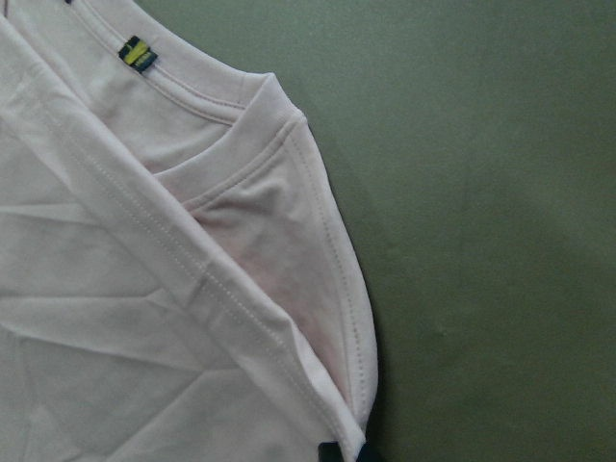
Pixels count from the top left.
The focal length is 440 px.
Now find how far the spot at (345, 323) is from the spot at (75, 14). I need it in inches. Round it. Just the number.

7

what is distance between the spot at (508, 448) and the spot at (28, 422)
I need it in inches. Round it. Just the number.

8

If I'm looking through this camera, how far away is the spot at (148, 397) (inches)? Round it. Just the number.

8

Camera-to-spot at (345, 323) range (inches)? Round it. Just the number.

7

